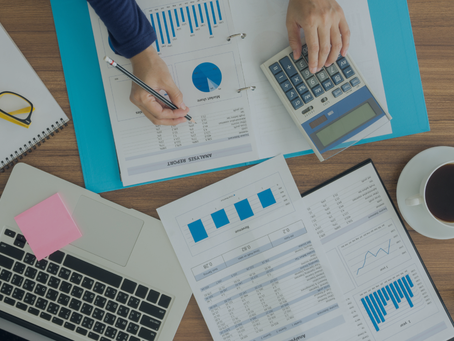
| depth of the spot at pixel [267, 103] | 585 millimeters. |
| point-to-point distance the calculator at [326, 100]–the pink sticky note at [48, 226] | 449 millimeters. |
| the notebook spiral binding distance from viewpoint | 585 millimeters. |
| camera-to-calculator distance | 558 millimeters. |
